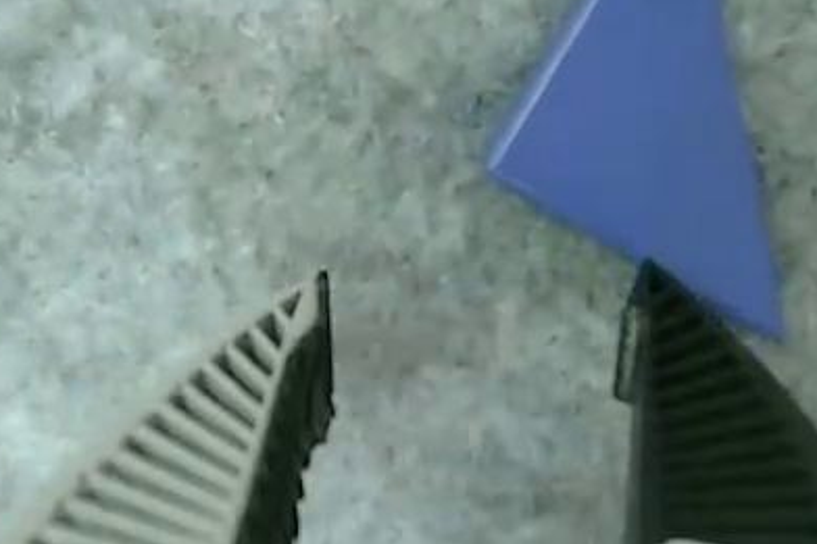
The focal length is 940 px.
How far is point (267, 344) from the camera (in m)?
0.106
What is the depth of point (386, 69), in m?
0.128
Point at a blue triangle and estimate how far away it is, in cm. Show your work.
Position in the image: (624, 138)
Edges: (499, 138), (734, 91)
Size in pixels = sqrt((734 - 499)**2 + (138 - 91)**2) = 240 px
Real size ~ 3.1 cm
Depth = focal length * real size / size in pixels = 940 * 3.1 / 240 = 12.1 cm
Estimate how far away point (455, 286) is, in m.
0.132
